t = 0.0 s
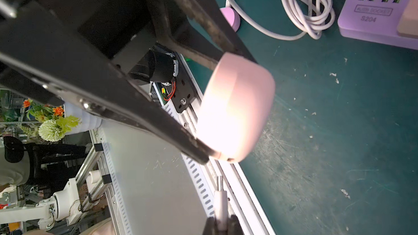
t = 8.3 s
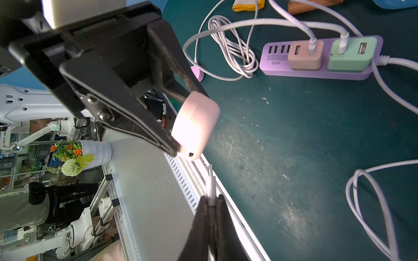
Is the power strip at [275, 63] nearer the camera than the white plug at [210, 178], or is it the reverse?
the white plug
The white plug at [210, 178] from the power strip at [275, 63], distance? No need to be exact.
10 inches
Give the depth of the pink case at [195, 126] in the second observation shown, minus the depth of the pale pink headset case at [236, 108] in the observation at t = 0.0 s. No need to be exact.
1 inch
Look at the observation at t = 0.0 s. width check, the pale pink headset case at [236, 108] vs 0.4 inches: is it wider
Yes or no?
yes
